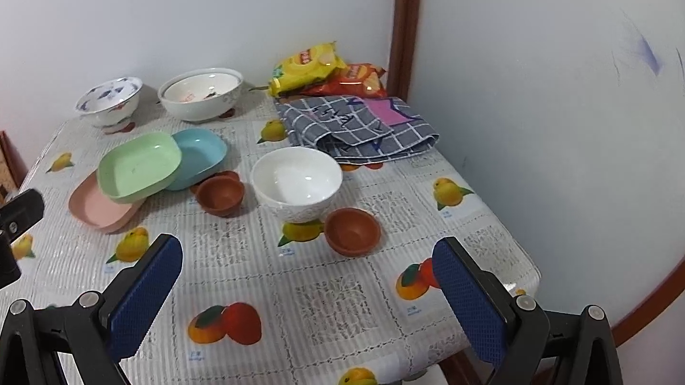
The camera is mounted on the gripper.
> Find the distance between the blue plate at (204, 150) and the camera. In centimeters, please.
roughly 52.0 centimeters
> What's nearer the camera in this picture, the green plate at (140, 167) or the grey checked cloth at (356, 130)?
the green plate
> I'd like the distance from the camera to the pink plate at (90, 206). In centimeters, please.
roughly 39.7 centimeters
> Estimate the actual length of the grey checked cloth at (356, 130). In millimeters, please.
roughly 274 millimeters
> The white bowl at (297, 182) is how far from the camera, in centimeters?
roughly 43.9 centimeters
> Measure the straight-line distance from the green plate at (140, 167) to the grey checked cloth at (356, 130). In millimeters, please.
roughly 391 millimeters
